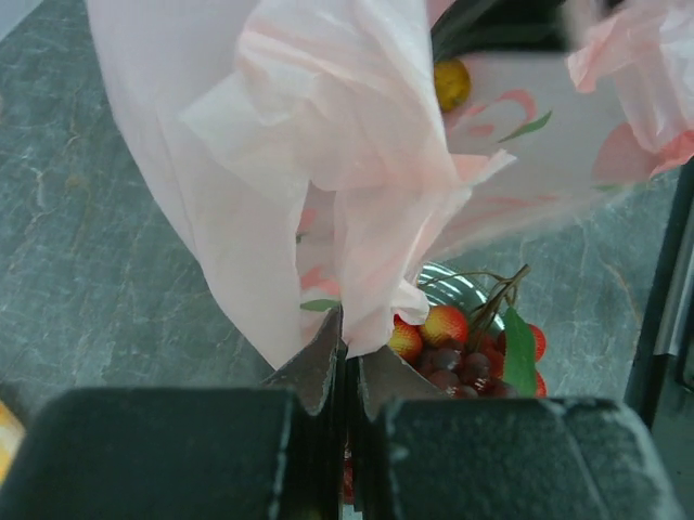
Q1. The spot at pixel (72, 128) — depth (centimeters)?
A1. Its depth is about 38.9 cm.

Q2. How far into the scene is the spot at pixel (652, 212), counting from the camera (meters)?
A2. That's 0.496 m.

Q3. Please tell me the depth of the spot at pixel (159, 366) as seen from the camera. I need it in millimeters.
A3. 353 mm or so.

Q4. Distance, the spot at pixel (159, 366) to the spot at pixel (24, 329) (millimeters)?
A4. roughly 110 mm

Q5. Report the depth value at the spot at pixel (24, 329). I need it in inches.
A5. Looks like 13.4 in.

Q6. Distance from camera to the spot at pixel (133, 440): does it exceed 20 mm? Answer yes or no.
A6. Yes

